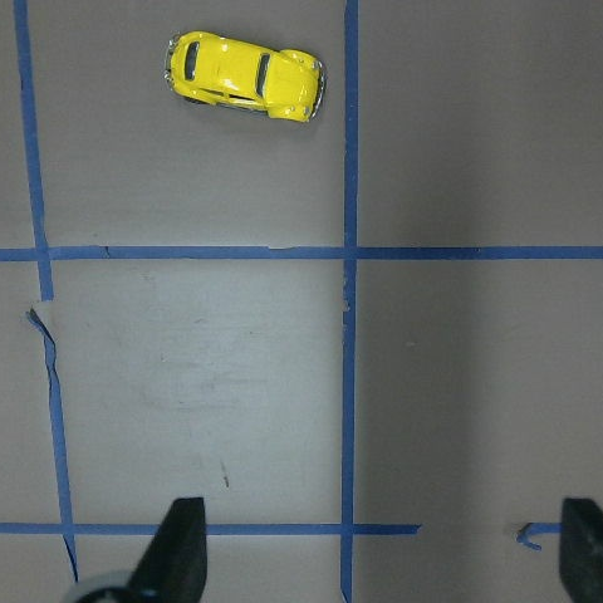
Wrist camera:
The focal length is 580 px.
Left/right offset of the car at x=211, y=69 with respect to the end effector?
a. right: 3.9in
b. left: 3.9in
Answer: b
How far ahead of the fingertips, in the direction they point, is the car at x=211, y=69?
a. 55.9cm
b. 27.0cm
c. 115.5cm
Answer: b
